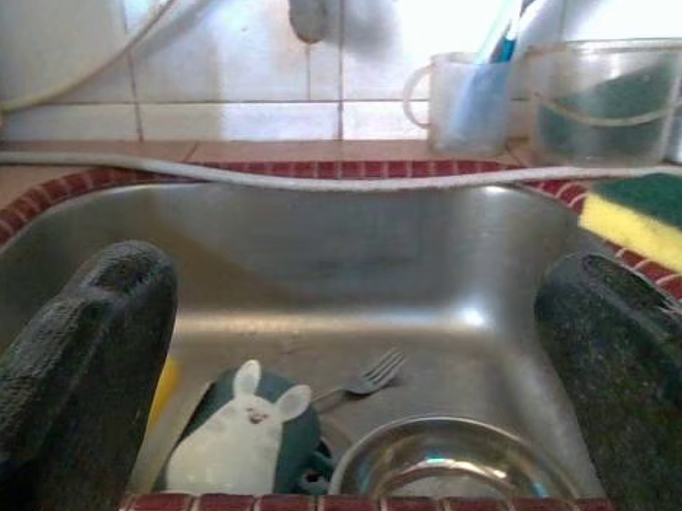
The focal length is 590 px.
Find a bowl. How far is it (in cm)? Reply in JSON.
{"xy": [424, 456], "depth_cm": 37.4}
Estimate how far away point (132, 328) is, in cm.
8.3
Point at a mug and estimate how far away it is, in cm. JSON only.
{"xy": [466, 122], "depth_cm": 47.6}
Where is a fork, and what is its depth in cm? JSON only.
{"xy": [383, 369], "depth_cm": 48.4}
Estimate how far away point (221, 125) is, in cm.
54.5
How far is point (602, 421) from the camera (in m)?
0.082
